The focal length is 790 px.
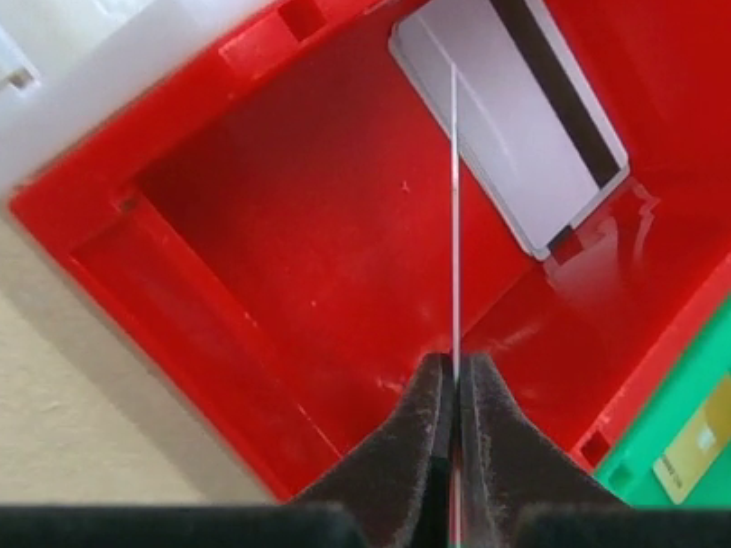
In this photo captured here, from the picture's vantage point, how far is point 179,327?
17.8 cm

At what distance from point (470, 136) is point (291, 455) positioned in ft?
0.38

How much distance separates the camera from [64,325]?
0.665ft

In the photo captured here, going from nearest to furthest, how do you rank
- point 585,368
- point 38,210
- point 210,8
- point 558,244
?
point 210,8 < point 38,210 < point 585,368 < point 558,244

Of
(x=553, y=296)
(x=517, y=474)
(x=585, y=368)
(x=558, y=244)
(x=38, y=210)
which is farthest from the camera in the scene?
(x=558, y=244)

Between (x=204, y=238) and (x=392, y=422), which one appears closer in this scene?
(x=392, y=422)

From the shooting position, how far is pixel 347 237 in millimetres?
232

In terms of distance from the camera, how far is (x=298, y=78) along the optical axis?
224 millimetres

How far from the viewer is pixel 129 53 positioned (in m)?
0.14

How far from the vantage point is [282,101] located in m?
0.22

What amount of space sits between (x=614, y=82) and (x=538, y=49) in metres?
0.03

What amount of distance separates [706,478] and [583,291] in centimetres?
12.6

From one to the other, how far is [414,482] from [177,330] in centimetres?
10.5

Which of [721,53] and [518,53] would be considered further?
[518,53]

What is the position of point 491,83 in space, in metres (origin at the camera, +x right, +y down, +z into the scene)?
(0.041, -0.061, 0.249)

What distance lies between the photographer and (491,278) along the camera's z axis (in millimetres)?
253

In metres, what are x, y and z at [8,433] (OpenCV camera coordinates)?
(-0.084, 0.038, 0.198)

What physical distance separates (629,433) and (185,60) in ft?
0.41

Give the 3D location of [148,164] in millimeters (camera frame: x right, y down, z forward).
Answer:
(-41, -21, 156)

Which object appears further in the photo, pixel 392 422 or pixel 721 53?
pixel 721 53

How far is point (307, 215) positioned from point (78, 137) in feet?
0.26

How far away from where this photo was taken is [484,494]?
3.17 inches

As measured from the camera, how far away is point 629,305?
0.21 metres
